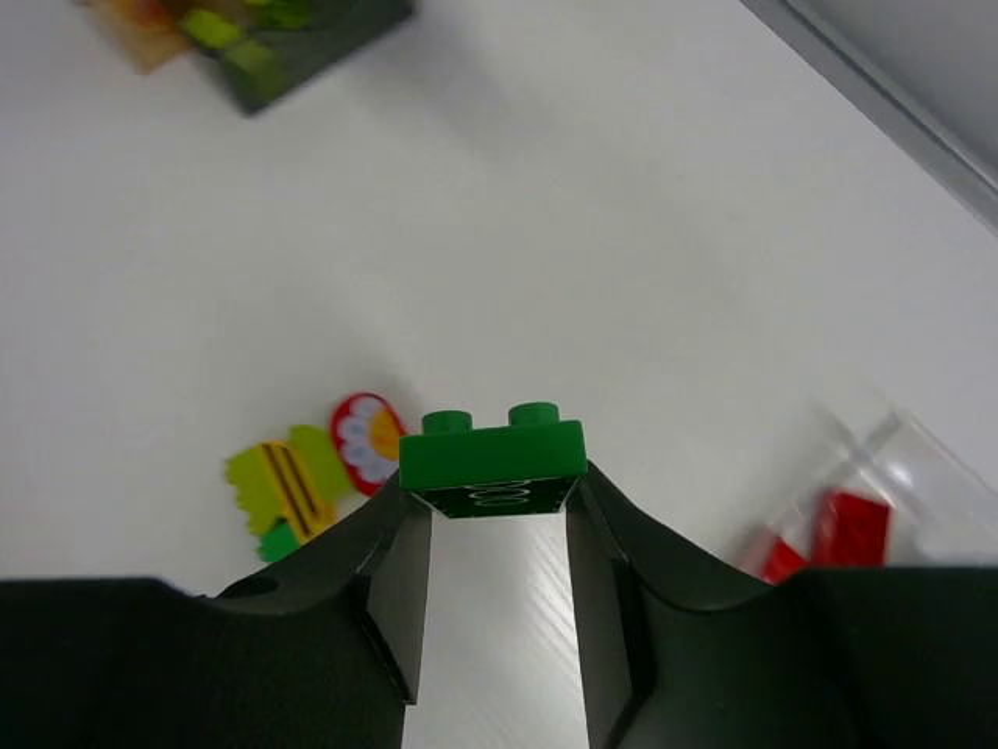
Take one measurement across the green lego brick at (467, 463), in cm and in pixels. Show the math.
Real size ≈ 3.5 cm
Edges: (400, 469), (585, 454)
Apparent size = sqrt((585 - 400)^2 + (469 - 454)^2) = 186 px
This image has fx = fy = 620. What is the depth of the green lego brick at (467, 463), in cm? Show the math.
Depth = focal length * real size / apparent size = 620 * 3.5 / 186 = 11.7 cm
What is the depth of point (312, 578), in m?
0.078
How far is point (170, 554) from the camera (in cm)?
35.5
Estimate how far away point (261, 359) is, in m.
0.387
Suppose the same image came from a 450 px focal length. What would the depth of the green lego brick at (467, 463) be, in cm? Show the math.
Depth = focal length * real size / apparent size = 450 * 3.5 / 186 = 8.5 cm
